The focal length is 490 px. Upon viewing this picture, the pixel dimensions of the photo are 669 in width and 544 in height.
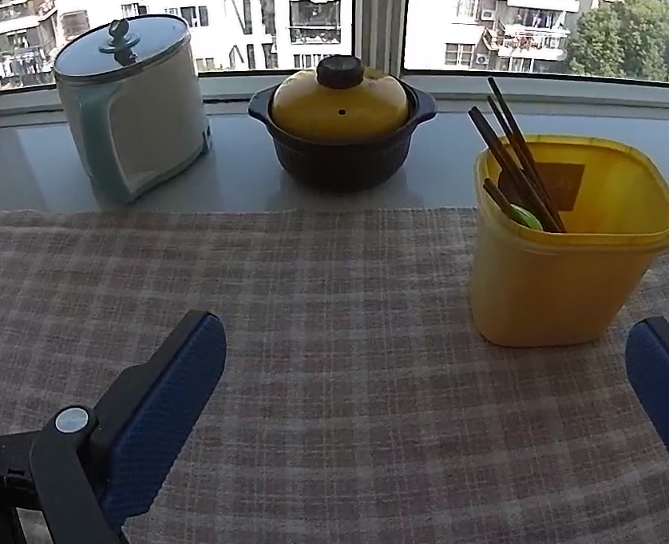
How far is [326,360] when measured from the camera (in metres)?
0.389

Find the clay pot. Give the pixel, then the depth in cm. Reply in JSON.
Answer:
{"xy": [343, 138], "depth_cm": 46.0}

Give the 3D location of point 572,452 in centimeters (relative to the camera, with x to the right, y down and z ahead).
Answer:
(16.6, 14.2, 31.8)

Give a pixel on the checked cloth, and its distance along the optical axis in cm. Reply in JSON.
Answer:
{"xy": [339, 394], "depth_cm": 36.9}

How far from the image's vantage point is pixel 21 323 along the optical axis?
1.352 feet

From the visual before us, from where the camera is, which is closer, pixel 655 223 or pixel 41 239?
pixel 655 223

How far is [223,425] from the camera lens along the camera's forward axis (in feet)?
1.167

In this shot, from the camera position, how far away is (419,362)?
384 millimetres

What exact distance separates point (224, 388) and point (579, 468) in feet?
0.891

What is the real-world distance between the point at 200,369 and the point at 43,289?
0.426 meters

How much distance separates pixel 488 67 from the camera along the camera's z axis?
640 millimetres

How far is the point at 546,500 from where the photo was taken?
29.7cm

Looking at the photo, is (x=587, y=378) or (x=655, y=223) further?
(x=587, y=378)

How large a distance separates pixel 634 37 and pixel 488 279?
53.8 centimetres

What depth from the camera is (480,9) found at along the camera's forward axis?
572 millimetres

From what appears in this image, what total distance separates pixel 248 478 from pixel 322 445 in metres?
0.059

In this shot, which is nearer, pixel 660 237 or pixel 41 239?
pixel 660 237

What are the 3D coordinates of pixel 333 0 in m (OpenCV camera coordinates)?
(-0.011, -0.351, 0.575)

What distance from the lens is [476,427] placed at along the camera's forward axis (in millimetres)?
342
